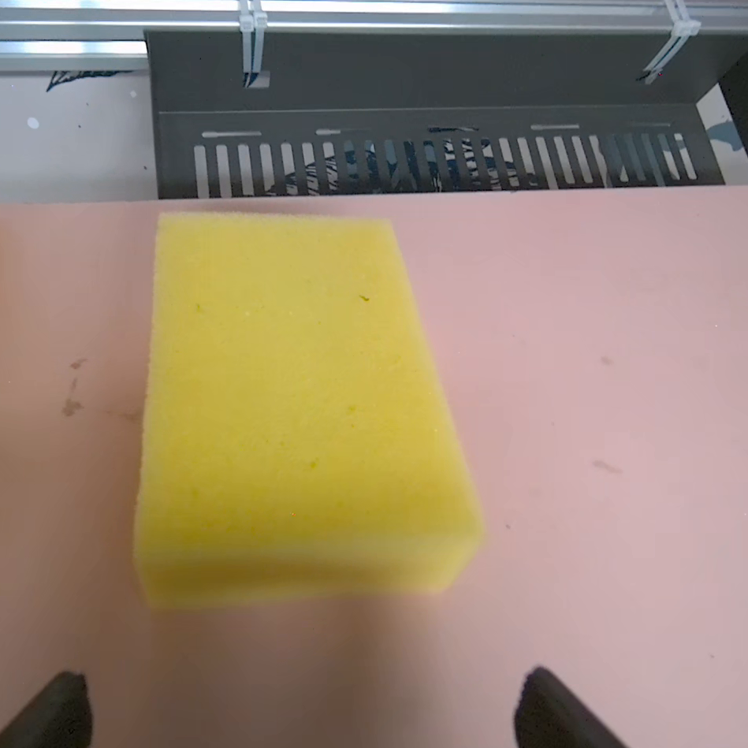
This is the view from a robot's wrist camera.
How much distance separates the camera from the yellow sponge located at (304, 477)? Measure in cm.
Somewhere near 11 cm.
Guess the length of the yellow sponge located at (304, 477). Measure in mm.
I'd say 98 mm.
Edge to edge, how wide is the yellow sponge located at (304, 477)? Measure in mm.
I'd say 69 mm.
